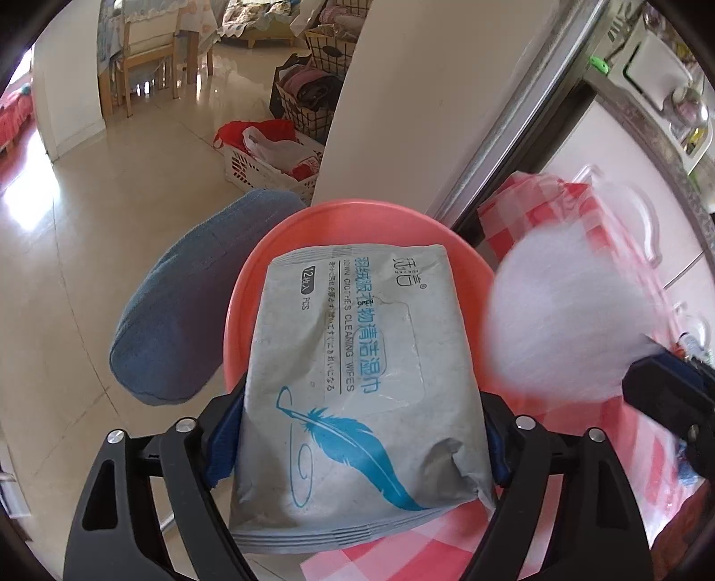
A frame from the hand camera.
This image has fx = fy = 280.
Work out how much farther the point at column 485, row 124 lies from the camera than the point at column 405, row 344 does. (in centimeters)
10.3 cm
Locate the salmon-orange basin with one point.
column 286, row 242
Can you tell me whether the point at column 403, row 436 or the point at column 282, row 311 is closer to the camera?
the point at column 403, row 436
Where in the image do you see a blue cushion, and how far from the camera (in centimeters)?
column 188, row 304, 17.9 cm
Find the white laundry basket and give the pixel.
column 266, row 170
